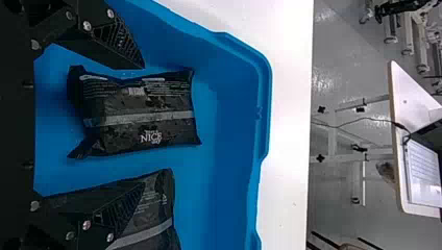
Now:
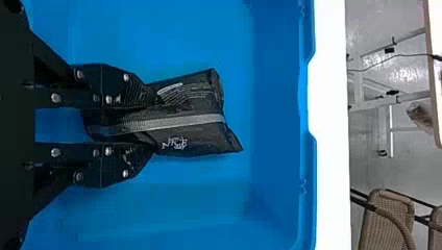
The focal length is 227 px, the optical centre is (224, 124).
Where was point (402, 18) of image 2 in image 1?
[376, 74]
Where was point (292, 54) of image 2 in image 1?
[247, 151]
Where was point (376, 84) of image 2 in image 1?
[349, 135]
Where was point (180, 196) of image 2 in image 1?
out of view
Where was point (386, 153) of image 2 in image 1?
[358, 201]
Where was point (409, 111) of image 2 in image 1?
[378, 166]
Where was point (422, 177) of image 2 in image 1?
[393, 226]
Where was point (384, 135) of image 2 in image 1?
[357, 183]
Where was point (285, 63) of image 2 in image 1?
[240, 157]
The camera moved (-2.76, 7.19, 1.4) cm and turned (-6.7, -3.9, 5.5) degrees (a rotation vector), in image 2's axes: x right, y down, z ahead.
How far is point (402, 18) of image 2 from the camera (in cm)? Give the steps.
Match in image 1: (376, 74)
Lens distortion: small
With the camera's turn undone = (376, 74) rotated by (6.7, 3.9, -5.5) degrees = (399, 25)
Disparity in y = 25 - 18 = 7 px, too small to triangulate
Depth: about 237.1 cm
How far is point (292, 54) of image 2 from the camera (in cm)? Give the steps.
Match in image 1: (247, 151)
Lens distortion: small
With the camera's turn undone = (247, 151) rotated by (6.7, 3.9, -5.5) degrees = (264, 121)
Disparity in y = 121 - 54 = 67 px
Pixels from centre = 121 - 124 = -3 px
Depth = (focal length * move down - pixels from centre * move ahead) / disparity = (227 * 7.19 - (-3) * 1.4) / 67 = (1632.13 - (-4.2)) / 67 = 1636.33 / 67 = 24.4 cm
